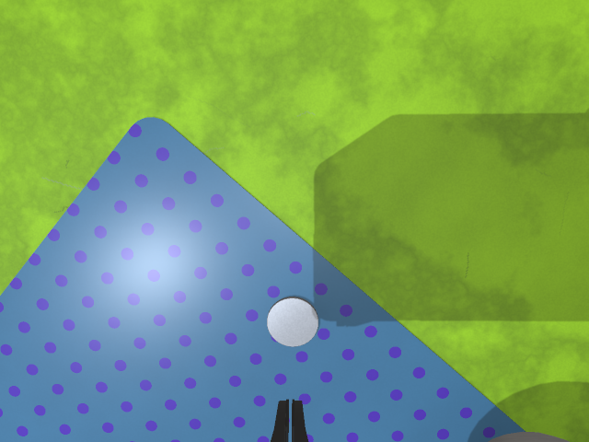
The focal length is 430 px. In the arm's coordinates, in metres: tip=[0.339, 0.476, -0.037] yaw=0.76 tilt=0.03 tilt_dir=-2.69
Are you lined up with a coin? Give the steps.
Coin: pixel (293, 321)
Spot straight below the gripper: (294, 346)
Error right in the picture ≈ 0.000 m
Error up in the picture ≈ 0.011 m
Picture right, in the arm's axes = (cos(yaw), sin(yaw)) = (cos(0.76), sin(0.76)) = (0.725, 0.689)
Picture up, in the arm's axes = (-sin(yaw), cos(yaw)) = (-0.689, 0.725)
Move = error right · picture right + error up · picture up = 0.000 · (0.725, 0.689) + 0.011 · (-0.689, 0.725) = (-0.008, 0.008) m
Goal = tip + move = (0.339, 0.476) + (-0.008, 0.008) = (0.331, 0.484) m
Length of the move = √((-0.008)² + 0.008²) = 0.011 m
Lined up (within 0.02 m)? 0.011 < 0.02, so yes
